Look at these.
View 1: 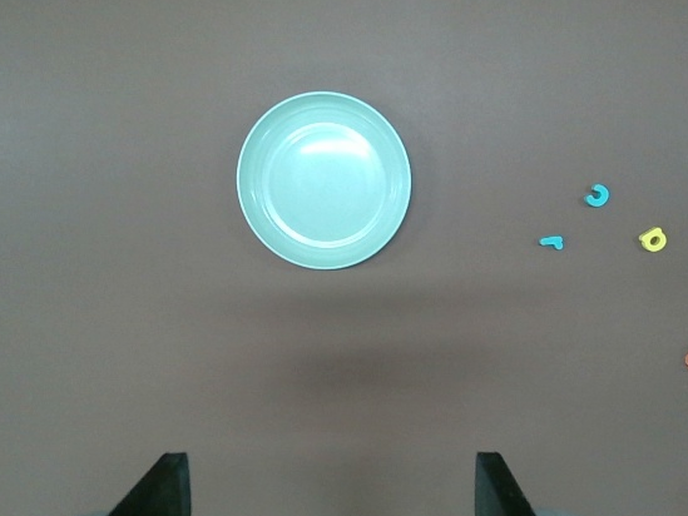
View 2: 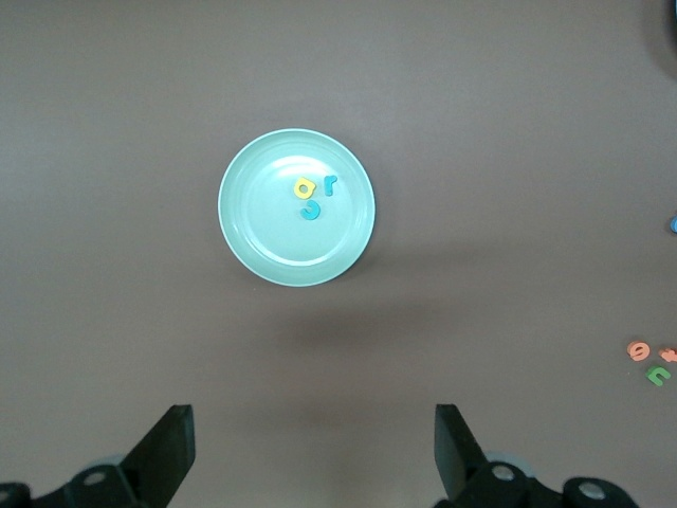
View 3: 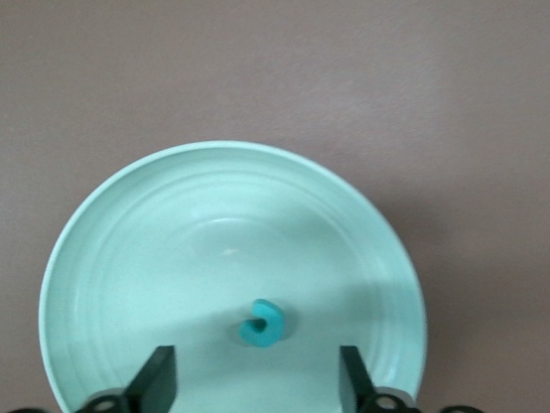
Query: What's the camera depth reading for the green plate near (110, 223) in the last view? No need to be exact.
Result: 203mm
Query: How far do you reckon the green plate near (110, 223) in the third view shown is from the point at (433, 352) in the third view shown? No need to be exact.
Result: 189mm
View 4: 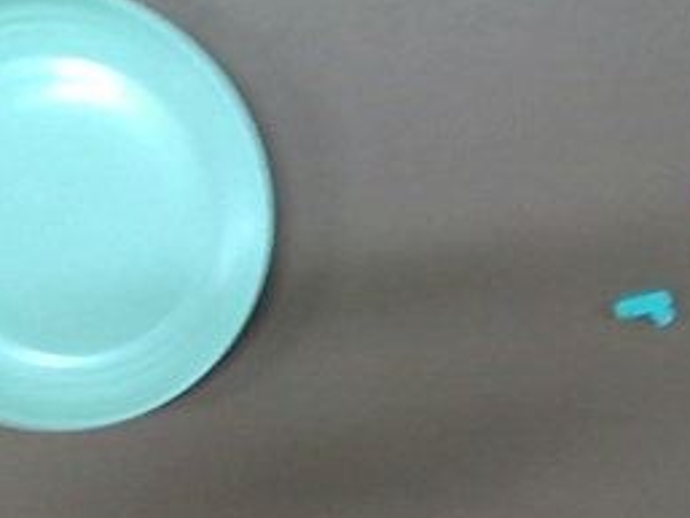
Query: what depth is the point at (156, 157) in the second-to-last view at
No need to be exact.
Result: 187mm
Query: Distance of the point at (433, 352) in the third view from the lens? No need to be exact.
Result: 209mm
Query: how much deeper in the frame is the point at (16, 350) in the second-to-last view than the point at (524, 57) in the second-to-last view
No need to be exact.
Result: 35mm
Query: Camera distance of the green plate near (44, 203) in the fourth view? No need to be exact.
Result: 474mm
